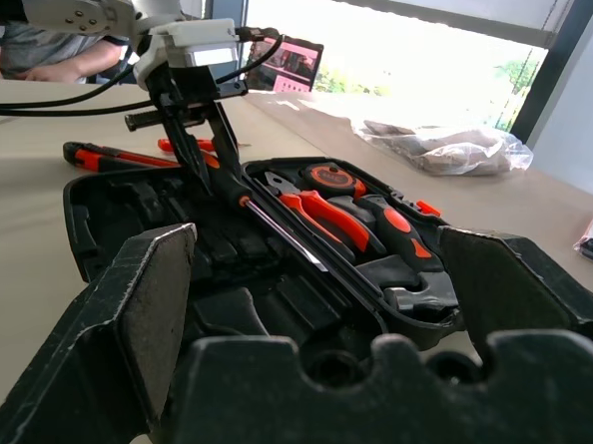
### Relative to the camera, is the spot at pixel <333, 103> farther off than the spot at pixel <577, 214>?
Yes

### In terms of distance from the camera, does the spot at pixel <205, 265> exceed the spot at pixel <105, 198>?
No

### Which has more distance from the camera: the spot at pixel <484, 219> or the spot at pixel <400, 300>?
The spot at pixel <484, 219>

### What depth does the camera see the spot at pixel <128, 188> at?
Roughly 12.1 inches

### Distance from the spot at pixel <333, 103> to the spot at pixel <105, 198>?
Roughly 23.7 inches

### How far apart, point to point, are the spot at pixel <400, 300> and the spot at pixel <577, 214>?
Roughly 16.9 inches

